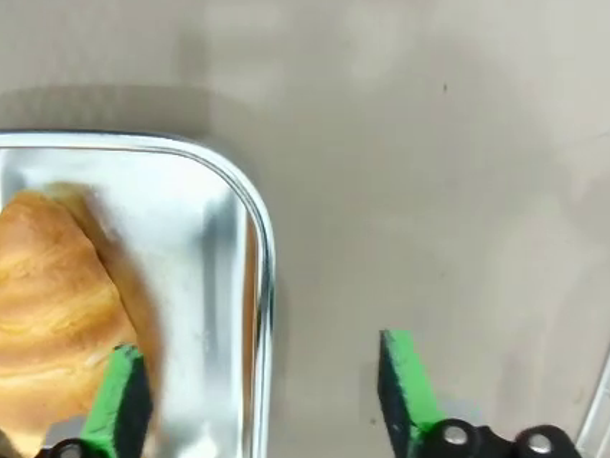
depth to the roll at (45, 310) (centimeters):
15.9
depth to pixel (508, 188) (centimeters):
18.2
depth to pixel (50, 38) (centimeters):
16.3
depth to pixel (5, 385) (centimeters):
15.9
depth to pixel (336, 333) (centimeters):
20.2
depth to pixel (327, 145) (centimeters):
17.7
